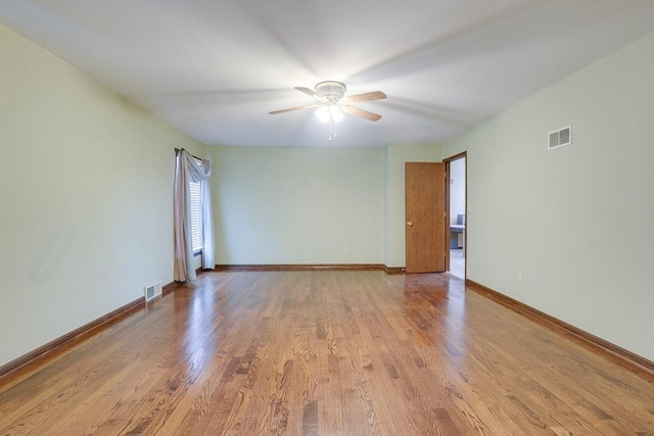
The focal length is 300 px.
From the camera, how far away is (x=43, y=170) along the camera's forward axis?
2383 mm

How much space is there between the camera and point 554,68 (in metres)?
2.69

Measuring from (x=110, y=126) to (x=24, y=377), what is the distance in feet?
7.74

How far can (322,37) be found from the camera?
2.17 m

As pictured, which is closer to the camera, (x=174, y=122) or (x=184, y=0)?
(x=184, y=0)

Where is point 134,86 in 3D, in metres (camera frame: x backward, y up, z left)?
(-3.02, 1.33, 1.94)

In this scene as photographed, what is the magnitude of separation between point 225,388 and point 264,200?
4.17 metres

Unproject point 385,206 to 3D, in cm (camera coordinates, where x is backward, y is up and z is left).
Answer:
(-579, 22, -113)

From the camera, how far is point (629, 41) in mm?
2260

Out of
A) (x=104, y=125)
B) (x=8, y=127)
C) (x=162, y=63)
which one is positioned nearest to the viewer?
(x=8, y=127)

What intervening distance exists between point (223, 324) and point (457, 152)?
440 cm

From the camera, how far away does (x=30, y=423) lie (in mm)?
1647

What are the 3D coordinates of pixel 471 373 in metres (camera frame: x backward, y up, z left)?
(-2.14, -1.11, -1.03)

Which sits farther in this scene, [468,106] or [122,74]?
[468,106]

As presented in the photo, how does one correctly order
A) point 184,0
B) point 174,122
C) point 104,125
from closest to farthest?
point 184,0
point 104,125
point 174,122

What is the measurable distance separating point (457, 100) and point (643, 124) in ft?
5.20

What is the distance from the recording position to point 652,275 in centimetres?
218

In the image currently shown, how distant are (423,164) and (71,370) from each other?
540cm

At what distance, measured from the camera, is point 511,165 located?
12.2ft

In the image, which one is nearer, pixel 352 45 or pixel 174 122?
pixel 352 45

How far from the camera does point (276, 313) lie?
11.1 feet

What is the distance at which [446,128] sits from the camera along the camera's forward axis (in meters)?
4.56

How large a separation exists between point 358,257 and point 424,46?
4223 mm
